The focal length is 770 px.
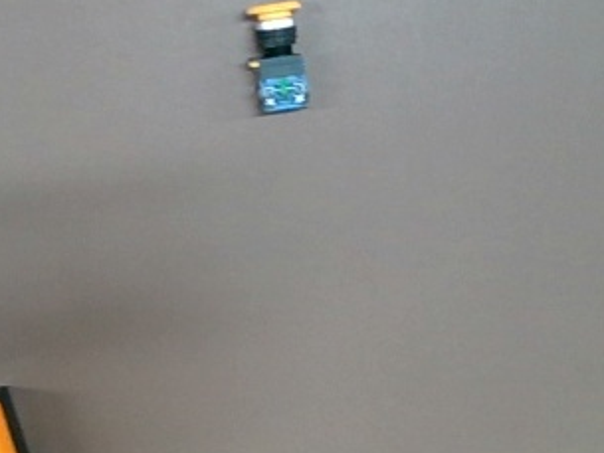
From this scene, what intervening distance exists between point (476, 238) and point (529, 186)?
0.056m

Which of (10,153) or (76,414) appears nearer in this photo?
(10,153)

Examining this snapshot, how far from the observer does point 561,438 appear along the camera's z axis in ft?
2.200

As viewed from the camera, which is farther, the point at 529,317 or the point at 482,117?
the point at 529,317

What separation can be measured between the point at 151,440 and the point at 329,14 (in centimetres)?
36.8

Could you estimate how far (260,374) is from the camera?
626 millimetres

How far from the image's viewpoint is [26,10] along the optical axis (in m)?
0.545

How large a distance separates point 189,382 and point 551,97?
0.359m

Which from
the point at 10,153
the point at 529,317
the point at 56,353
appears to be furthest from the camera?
the point at 529,317

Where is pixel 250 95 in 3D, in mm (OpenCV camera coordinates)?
(-40, -98, 580)

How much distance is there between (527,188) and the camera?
622 mm

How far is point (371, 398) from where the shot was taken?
0.642m

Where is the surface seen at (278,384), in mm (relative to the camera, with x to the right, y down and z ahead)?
(-21, 130, 630)

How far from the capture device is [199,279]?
0.604m

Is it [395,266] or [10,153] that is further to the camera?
[395,266]

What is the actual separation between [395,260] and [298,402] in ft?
0.465

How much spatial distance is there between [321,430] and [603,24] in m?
0.383

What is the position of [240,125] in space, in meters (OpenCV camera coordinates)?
(-0.048, -0.077, 0.584)

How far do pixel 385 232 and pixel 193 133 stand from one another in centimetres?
16.9

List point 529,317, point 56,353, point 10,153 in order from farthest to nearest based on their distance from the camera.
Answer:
point 529,317 > point 56,353 > point 10,153

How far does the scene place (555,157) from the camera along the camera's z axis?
61.9 cm

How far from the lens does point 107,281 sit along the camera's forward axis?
594 millimetres

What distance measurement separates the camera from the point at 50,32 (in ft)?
1.807
